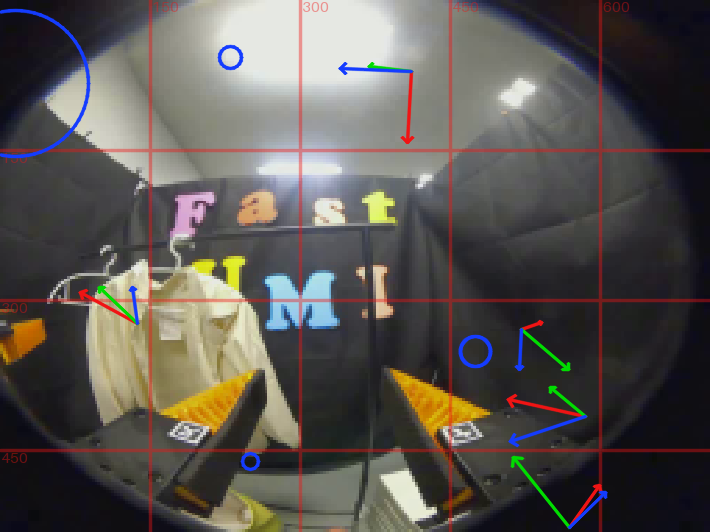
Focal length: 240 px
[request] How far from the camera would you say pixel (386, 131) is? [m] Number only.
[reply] 2.390
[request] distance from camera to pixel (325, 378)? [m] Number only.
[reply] 1.032
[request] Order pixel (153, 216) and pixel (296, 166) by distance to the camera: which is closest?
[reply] pixel (153, 216)
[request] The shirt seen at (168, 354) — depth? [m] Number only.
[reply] 0.376
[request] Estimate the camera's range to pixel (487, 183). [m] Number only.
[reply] 0.758
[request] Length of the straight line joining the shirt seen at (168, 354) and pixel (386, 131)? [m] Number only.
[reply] 2.978
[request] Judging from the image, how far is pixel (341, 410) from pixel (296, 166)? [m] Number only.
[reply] 3.028
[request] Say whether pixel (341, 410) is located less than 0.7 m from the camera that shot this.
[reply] no
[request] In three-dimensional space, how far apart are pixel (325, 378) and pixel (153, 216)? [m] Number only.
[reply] 1.443
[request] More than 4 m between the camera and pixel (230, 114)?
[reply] no
